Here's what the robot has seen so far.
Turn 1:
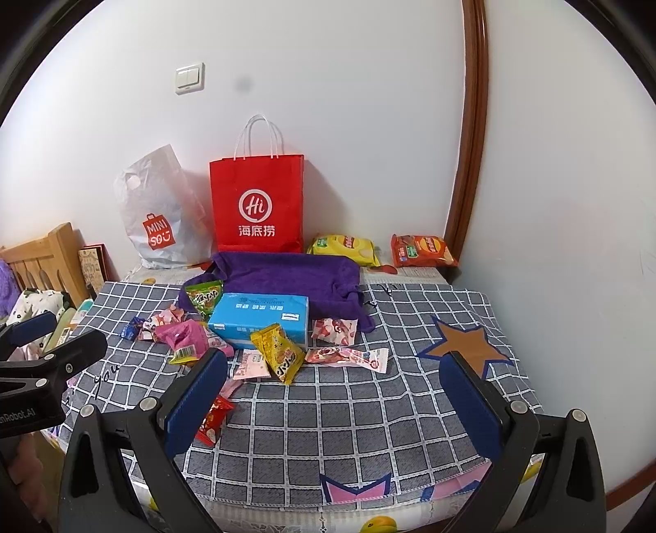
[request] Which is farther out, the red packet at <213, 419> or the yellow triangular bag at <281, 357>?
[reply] yellow triangular bag
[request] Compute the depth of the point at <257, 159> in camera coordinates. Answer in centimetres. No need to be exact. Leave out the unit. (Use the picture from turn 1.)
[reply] 52
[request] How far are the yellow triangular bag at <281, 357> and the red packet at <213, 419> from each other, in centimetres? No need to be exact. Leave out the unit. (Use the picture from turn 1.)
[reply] 13
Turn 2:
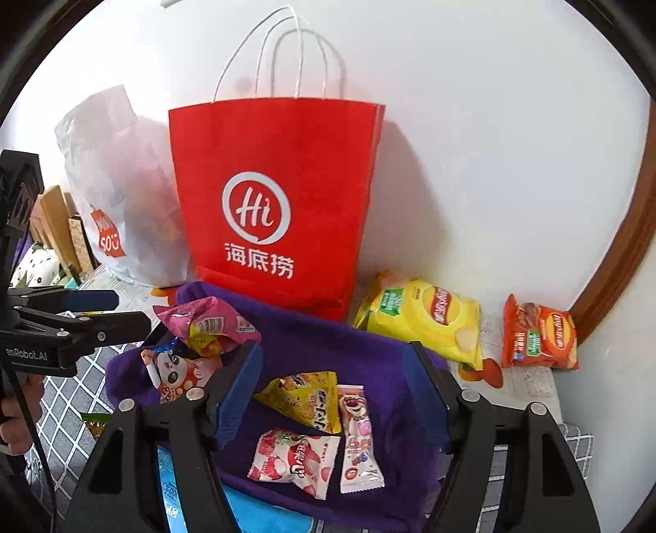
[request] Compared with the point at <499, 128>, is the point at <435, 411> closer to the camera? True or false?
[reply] true
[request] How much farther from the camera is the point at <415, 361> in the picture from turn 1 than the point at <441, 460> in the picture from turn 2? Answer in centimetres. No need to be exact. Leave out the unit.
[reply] 18
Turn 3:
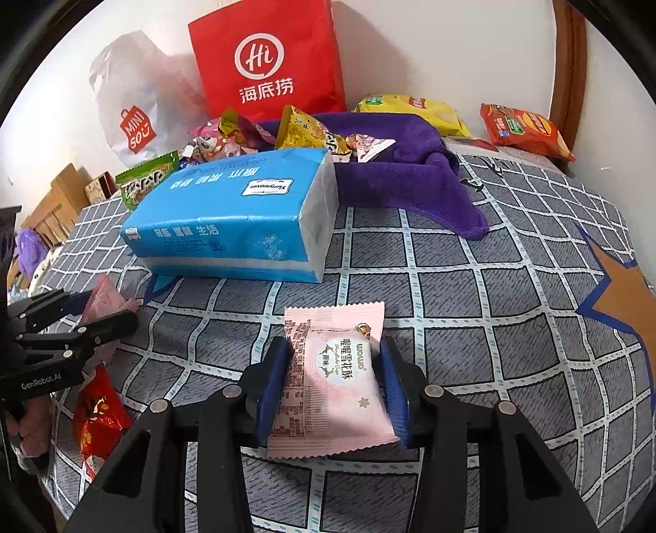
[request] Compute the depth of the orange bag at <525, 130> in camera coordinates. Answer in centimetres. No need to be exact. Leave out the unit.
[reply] 29
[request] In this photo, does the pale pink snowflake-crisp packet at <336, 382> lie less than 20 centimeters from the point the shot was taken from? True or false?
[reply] true
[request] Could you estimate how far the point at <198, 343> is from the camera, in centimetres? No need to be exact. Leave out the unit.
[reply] 13
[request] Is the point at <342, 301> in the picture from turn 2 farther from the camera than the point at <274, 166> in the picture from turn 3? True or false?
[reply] true
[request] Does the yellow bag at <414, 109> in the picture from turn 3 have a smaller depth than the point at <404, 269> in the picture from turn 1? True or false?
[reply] true
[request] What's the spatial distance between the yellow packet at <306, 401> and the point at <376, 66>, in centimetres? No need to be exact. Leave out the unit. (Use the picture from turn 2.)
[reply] 36
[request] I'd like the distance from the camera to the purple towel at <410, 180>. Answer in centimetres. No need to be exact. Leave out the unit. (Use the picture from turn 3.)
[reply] 17
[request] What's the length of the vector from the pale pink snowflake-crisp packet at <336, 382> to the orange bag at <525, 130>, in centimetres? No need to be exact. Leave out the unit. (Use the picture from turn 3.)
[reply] 49
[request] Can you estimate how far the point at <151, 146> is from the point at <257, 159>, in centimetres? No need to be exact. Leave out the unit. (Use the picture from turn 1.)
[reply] 38
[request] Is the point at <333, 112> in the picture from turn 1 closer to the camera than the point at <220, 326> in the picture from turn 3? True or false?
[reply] false
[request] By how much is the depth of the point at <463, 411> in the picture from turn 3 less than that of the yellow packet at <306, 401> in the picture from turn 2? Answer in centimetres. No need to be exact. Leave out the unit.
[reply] 15
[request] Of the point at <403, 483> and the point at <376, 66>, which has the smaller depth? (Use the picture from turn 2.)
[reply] point at <403, 483>
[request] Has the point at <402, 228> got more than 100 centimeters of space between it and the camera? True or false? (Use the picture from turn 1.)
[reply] false
